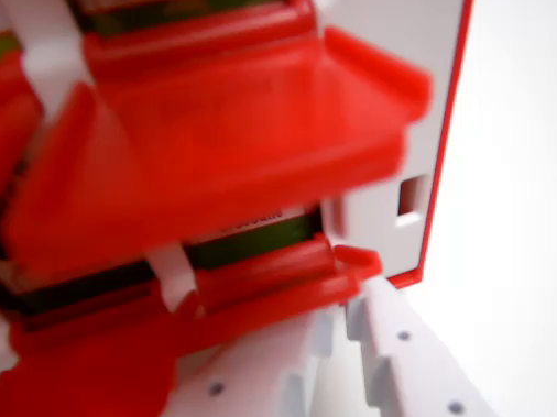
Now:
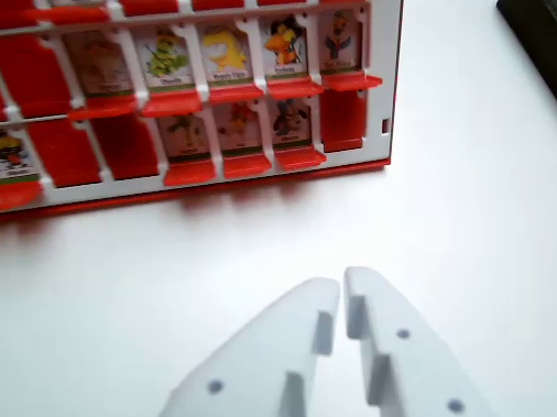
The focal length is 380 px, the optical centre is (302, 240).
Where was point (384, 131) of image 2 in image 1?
[406, 210]
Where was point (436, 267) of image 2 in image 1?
out of view
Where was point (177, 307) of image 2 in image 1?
out of view
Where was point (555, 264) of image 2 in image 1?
out of view
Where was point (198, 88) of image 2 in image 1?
out of view
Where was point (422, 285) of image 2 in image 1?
out of view
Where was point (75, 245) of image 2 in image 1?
out of view
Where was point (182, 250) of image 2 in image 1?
out of view
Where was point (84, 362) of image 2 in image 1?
out of view
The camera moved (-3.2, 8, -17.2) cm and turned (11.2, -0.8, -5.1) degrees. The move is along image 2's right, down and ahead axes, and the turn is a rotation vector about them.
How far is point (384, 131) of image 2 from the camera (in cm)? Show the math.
In image 1: (406, 210)
Lens distortion: small
Without the rotation = (406, 210) rotated by (-11.2, 0.8, 5.1) degrees = (411, 294)
Parallax in y = 294 - 131 = 163 px
Pixels from centre = 294 - 240 = 54 px
Depth = (focal length * move down - pixels from centre * move ahead) / parallax = (380 * 8 - 54 * (-17.2)) / 163 = (3040 - (-928.8)) / 163 = 3968.8 / 163 = 24.3 cm
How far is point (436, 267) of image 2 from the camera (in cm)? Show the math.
In image 1: out of view, so can't triangulate
Estimated depth: about 24.7 cm
